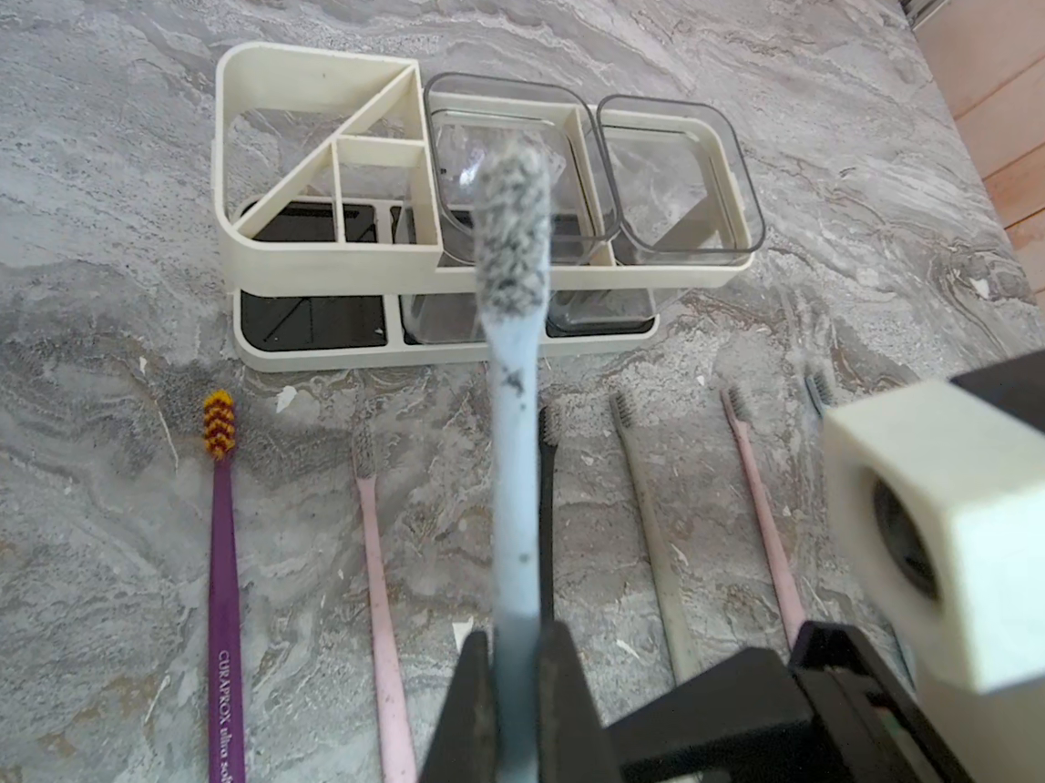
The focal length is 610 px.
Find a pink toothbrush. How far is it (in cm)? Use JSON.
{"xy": [729, 396], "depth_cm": 36.7}
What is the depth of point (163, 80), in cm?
32.1
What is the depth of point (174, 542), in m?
0.250
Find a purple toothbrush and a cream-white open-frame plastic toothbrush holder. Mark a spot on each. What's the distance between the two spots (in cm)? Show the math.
Purple toothbrush: pixel (225, 727), depth ≈ 22.7 cm
Cream-white open-frame plastic toothbrush holder: pixel (364, 89), depth ≈ 23.9 cm
Difference in the image plane ≈ 23.1 cm
Depth difference = 23.9 - 22.7 = 1.2 cm
Distance = √(difference in the image plane² + depth difference²) = √(23.1² + 1.2²) = 23.1 cm
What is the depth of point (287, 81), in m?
0.227
